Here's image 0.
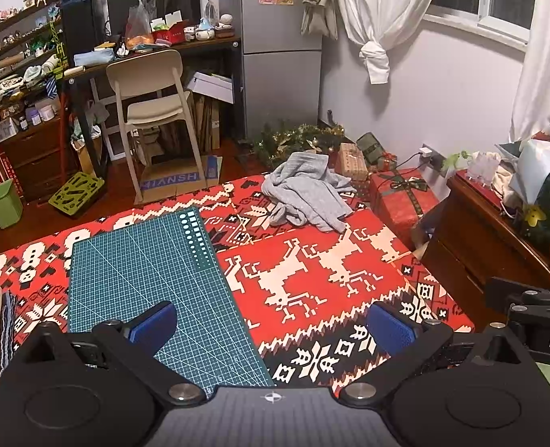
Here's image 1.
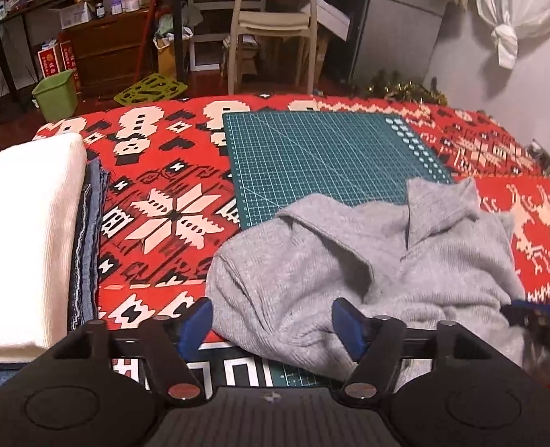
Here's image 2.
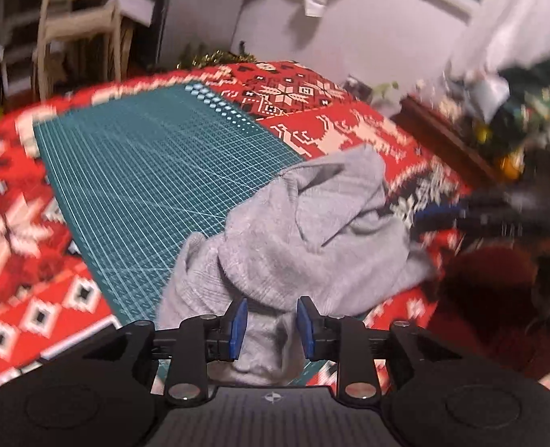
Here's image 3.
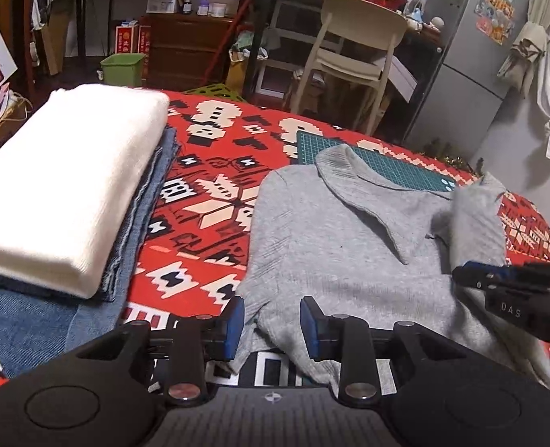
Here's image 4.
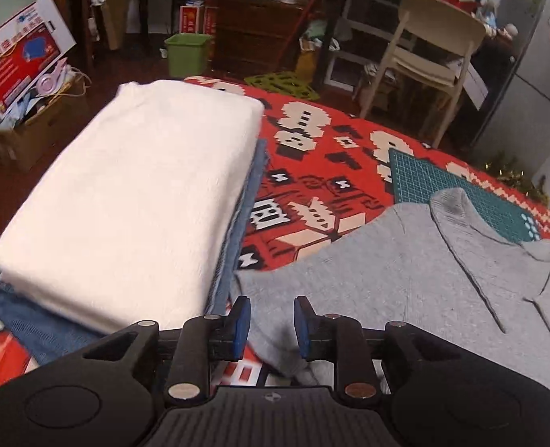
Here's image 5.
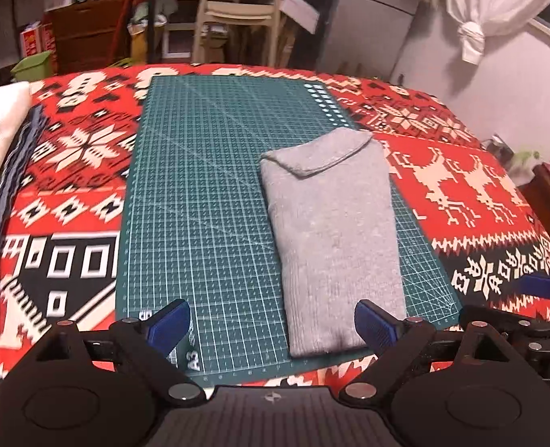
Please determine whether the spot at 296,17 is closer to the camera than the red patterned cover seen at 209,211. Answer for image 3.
No.
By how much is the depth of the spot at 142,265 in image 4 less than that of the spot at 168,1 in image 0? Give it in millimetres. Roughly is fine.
1232 millimetres.
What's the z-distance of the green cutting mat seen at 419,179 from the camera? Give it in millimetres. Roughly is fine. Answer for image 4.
~349 millimetres.
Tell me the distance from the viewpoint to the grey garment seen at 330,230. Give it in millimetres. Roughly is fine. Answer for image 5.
~226 millimetres.
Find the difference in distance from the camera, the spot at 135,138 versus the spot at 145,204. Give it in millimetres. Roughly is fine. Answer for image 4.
~32 millimetres.
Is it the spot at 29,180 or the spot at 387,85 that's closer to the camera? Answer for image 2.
The spot at 29,180.
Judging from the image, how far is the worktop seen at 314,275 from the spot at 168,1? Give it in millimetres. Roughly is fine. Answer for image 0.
~1833 millimetres.
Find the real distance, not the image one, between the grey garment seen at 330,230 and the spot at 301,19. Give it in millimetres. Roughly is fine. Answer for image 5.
~1591 millimetres.
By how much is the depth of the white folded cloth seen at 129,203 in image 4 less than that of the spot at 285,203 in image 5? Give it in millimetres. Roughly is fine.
89 millimetres.
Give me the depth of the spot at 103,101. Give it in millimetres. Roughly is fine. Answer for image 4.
~1254 millimetres.
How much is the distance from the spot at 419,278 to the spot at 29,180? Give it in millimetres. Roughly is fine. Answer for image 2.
~445 millimetres.
